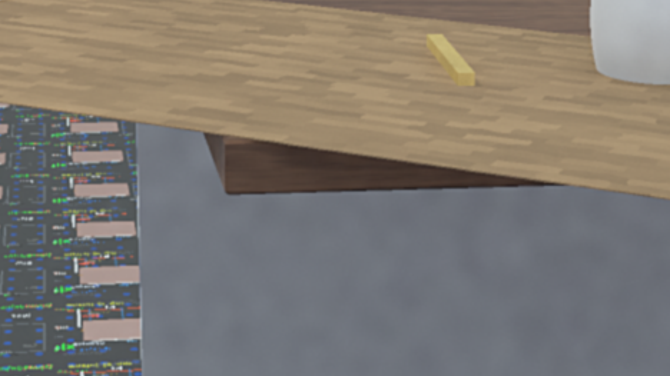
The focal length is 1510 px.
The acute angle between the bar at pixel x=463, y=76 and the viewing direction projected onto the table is 6°.
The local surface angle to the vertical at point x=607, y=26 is 5°.
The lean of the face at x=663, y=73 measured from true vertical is 15°.
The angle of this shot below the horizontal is 17°.
